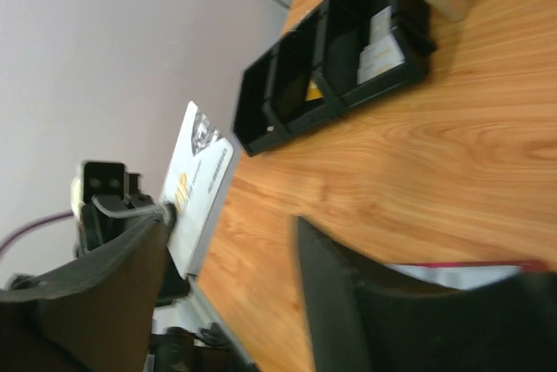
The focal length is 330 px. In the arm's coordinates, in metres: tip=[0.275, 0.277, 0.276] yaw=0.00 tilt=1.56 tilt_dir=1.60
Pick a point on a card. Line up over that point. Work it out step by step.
Card: at (198, 186)
Where the gripper would land: (512, 317)
Gap right in the image ≈ -0.015 m
Gap up in the image ≈ 0.031 m
Image right, in the arm's axes = (cos(yaw), sin(yaw)) = (cos(0.00), sin(0.00)) = (1.000, 0.000)
Image up, in the arm's axes = (-sin(yaw), cos(yaw)) = (0.000, 1.000)
Move = gap right × image right + gap up × image up = -0.015 × (1.000, 0.000) + 0.031 × (0.000, 1.000) = (-0.015, 0.031) m
New position = tip + move = (0.275, 0.277) + (-0.015, 0.031) = (0.260, 0.308) m
Distance to move = √((-0.015)² + 0.031²) = 0.034 m
Already lined up (within 0.02 m)? 0.034 ≥ 0.02, so no
